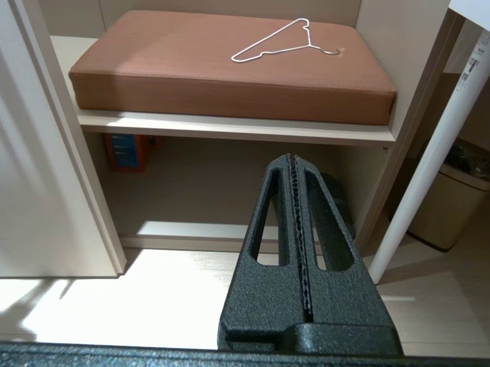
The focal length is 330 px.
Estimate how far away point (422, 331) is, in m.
0.83
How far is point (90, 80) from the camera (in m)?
0.68
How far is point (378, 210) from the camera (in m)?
0.84
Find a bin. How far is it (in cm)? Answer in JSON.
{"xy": [471, 171], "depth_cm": 83.3}
